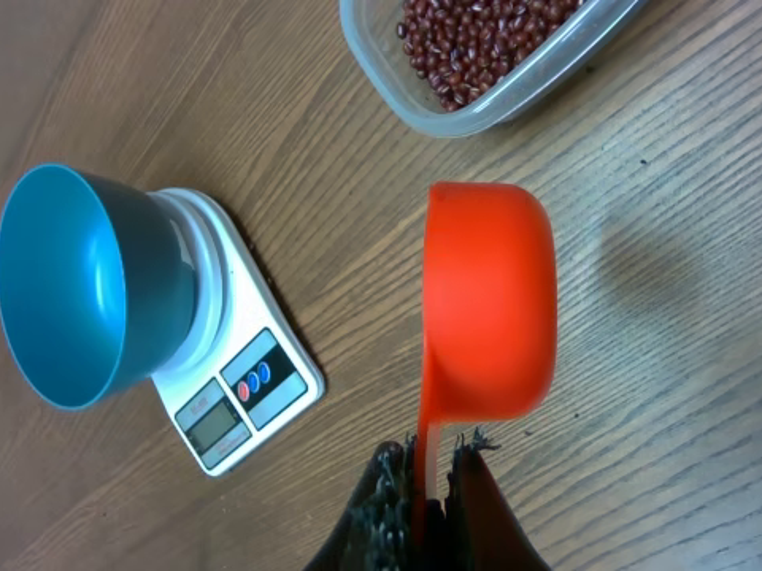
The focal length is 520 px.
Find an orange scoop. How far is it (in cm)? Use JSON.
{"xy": [489, 248], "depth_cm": 9.3}
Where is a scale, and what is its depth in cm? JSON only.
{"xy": [238, 381], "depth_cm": 38.6}
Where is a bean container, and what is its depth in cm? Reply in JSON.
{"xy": [561, 48], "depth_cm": 20.8}
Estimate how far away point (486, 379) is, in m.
0.092
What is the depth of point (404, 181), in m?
0.330
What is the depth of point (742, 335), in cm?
24.6
